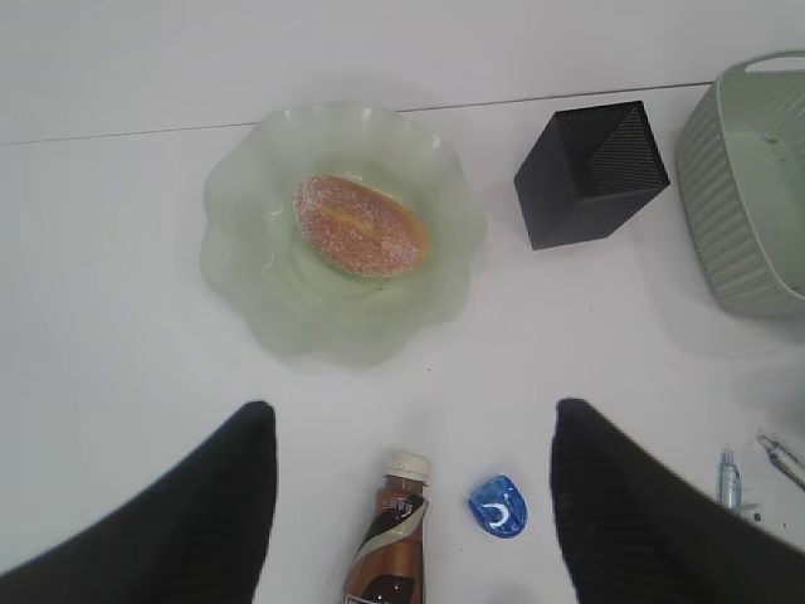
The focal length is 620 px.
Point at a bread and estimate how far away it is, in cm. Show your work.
Position in the image: (361, 232)
Edge pixels: (294, 204), (426, 257)
Size in pixels = sqrt((426 - 294)^2 + (257 - 204)^2) = 142 px
Real size: about 11.3 cm
Distance from the camera = focal length * real size / size in pixels = 620 * 11.3 / 142 = 49.3 cm
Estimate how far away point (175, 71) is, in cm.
56.0
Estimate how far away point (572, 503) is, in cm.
10.7
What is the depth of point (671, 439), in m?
0.505
